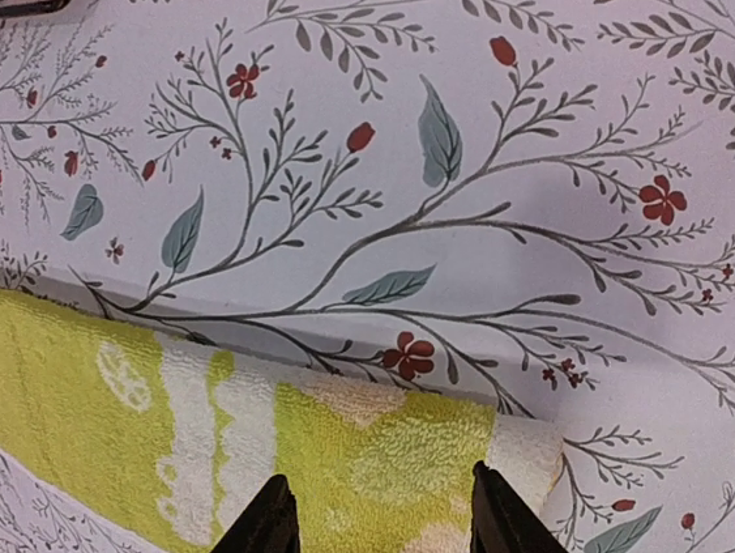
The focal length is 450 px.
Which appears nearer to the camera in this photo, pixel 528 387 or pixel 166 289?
pixel 528 387

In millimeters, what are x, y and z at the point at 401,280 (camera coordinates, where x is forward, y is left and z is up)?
(133, -10, -1)

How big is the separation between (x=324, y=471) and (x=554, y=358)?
0.081m

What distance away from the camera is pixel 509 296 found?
0.409ft

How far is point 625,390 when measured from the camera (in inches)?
4.66

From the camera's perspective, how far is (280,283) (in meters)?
0.144

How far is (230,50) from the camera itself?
0.449 ft

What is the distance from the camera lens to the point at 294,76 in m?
0.132

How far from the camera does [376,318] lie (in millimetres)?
137

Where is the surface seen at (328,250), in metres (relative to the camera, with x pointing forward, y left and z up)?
(0.138, 0.012, 0.008)

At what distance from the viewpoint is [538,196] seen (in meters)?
0.118

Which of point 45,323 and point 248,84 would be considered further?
point 45,323

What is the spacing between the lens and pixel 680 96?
10.1cm

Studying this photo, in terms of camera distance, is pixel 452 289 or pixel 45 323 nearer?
pixel 452 289

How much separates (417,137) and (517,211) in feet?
0.118

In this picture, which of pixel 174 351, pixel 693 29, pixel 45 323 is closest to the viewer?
pixel 693 29

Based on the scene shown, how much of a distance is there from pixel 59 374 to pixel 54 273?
0.158ft

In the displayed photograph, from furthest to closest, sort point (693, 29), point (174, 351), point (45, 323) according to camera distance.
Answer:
point (45, 323) → point (174, 351) → point (693, 29)

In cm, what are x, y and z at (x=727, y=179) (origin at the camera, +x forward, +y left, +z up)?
(10.0, -10.7, 2.8)

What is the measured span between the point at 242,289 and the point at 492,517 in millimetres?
107

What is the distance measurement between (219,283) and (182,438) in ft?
0.217

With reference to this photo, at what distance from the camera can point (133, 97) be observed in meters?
0.151

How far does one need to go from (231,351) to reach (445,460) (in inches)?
3.26
